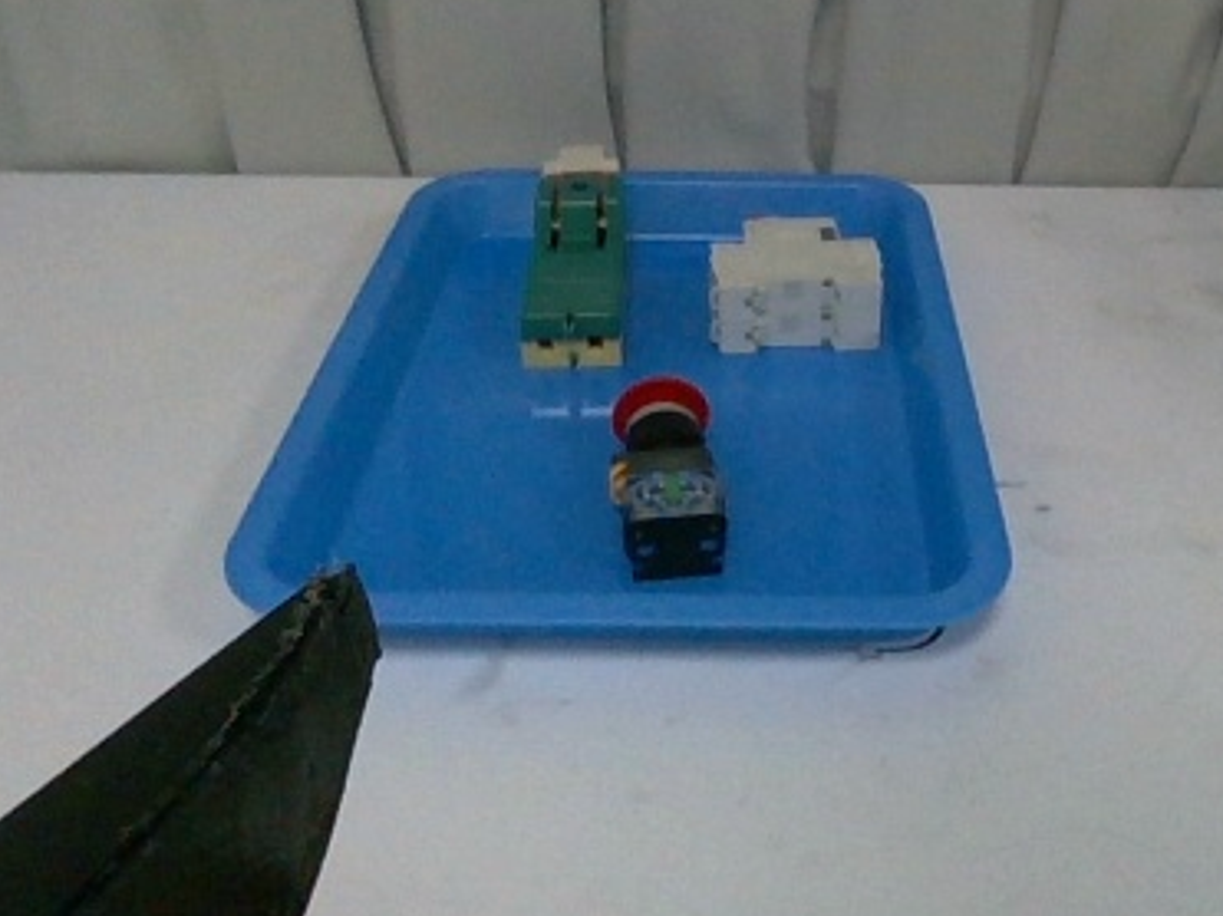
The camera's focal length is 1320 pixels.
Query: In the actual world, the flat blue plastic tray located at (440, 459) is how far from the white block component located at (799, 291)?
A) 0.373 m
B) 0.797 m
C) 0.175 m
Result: C
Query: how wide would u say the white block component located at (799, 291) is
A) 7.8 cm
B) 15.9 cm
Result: A
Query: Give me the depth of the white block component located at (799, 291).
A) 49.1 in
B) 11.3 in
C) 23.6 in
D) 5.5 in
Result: C
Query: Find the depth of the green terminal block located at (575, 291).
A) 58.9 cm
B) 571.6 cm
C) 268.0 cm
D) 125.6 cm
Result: A
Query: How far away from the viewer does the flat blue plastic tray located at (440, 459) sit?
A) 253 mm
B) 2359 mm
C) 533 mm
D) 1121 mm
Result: C
